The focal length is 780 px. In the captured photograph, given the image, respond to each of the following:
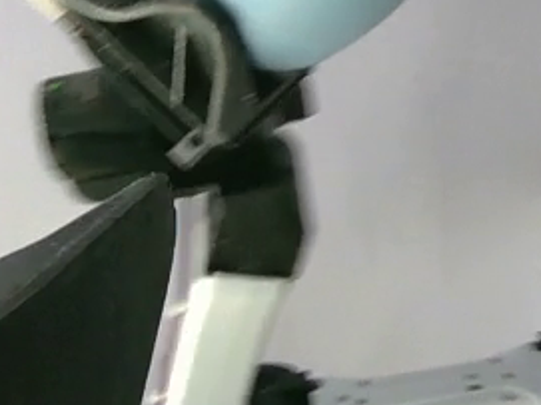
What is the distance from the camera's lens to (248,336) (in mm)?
513

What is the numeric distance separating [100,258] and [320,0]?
11.1 centimetres

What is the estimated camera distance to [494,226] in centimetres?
93.6

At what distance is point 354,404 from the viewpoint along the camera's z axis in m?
0.621

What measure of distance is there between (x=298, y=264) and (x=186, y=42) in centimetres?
21.7

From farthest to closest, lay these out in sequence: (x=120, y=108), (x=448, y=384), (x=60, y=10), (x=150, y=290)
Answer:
(x=448, y=384) → (x=120, y=108) → (x=60, y=10) → (x=150, y=290)

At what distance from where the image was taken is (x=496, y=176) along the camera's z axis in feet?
2.988

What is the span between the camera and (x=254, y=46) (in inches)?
9.97

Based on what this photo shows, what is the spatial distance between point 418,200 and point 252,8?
2.354 ft

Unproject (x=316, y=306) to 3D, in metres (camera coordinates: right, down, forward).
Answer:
(0.058, 0.123, 0.963)

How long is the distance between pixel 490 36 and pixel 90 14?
24.80 inches

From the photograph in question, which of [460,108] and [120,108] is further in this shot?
[460,108]

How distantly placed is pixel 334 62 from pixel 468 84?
0.157 m

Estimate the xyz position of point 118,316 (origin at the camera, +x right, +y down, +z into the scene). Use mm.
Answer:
(-22, 16, 122)

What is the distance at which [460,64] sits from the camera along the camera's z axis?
85.6 cm

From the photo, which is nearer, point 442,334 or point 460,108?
point 460,108

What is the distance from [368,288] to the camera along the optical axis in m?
0.959

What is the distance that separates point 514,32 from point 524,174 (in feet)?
0.574

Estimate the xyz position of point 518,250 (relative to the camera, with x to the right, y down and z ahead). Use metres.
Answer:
(0.307, 0.060, 0.950)

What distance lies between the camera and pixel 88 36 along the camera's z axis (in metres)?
0.334

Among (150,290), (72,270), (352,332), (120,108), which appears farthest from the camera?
(352,332)

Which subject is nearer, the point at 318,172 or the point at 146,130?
the point at 146,130

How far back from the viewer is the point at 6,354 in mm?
87
